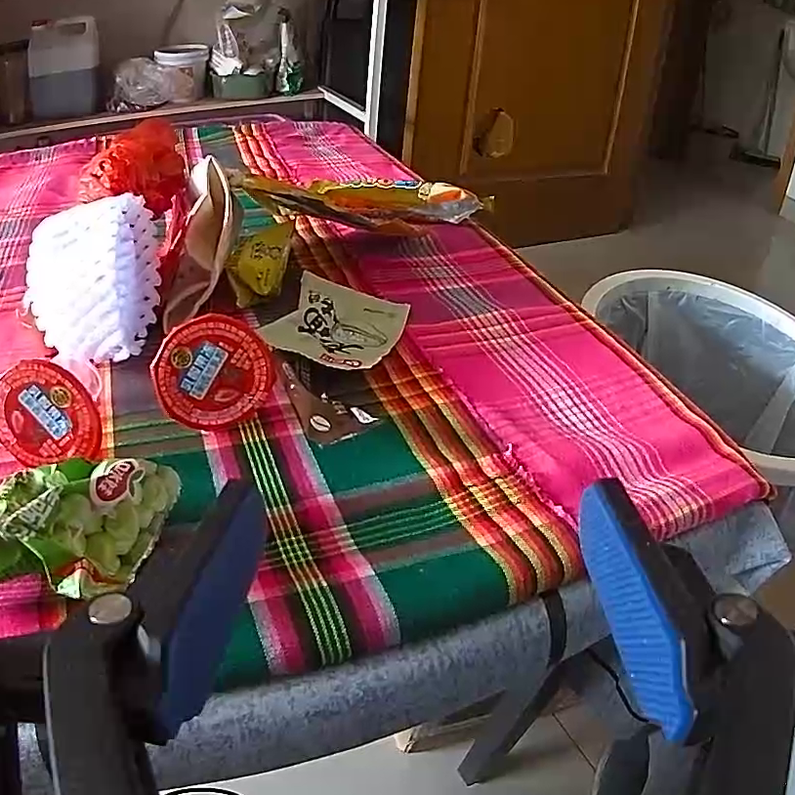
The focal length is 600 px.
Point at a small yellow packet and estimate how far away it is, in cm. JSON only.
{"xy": [257, 267], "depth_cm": 29.1}
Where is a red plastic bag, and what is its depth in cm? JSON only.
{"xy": [143, 161], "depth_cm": 26.8}
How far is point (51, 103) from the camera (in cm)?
102.9
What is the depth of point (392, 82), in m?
1.270
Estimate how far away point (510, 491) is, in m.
0.207
